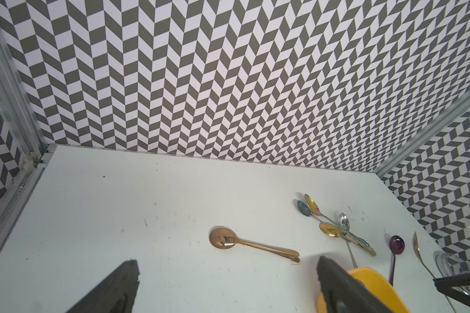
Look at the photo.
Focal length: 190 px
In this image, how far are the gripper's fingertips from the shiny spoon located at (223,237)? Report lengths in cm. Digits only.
32.3
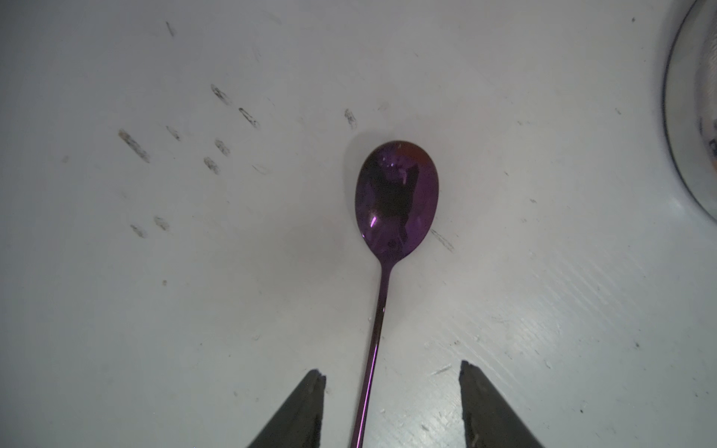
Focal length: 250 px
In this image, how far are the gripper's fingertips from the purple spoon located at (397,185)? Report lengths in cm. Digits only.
7.7
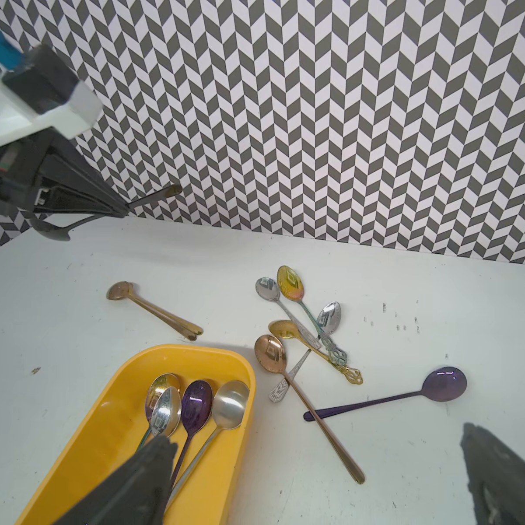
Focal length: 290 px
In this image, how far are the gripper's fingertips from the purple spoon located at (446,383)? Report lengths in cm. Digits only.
35.2
